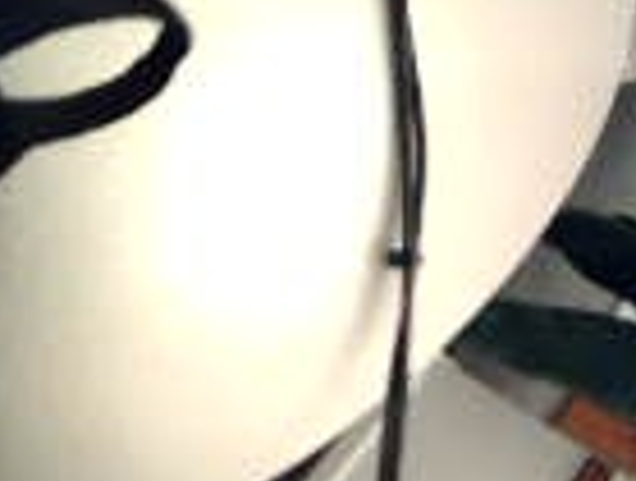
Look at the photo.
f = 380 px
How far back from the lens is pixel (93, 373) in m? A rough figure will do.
0.10
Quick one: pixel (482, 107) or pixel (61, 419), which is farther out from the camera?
pixel (482, 107)
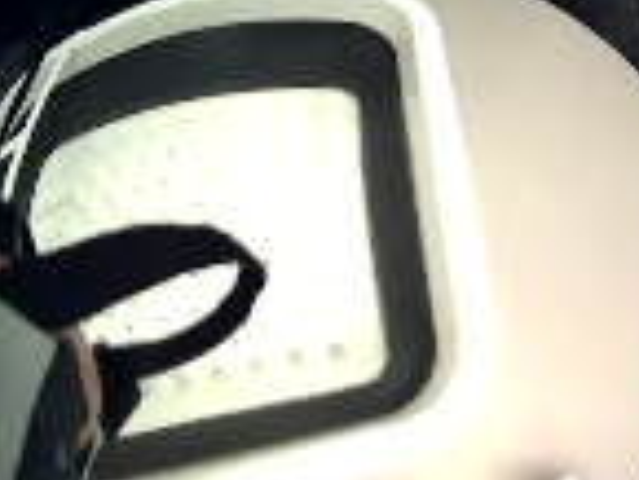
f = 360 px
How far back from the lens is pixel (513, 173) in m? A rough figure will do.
0.34
